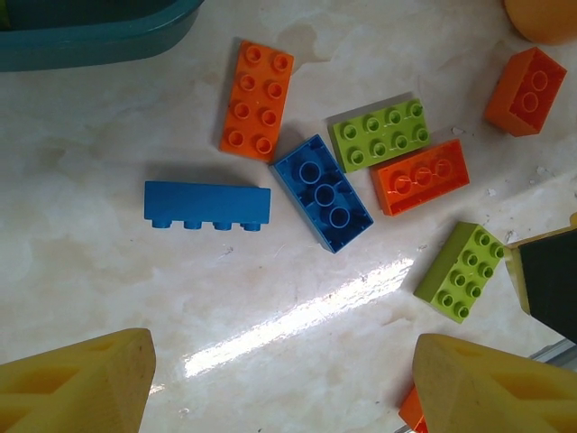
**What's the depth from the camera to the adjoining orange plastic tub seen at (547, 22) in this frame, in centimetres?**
Maybe 22.7 cm.

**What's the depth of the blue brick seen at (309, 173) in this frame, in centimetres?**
Maybe 20.8 cm.

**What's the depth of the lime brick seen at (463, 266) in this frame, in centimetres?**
Maybe 23.9 cm.

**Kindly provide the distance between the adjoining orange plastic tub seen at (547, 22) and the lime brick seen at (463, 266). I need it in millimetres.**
Close to 167 mm.

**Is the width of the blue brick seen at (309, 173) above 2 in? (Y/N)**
N

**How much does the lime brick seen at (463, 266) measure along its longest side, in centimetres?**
That's around 6.1 cm.

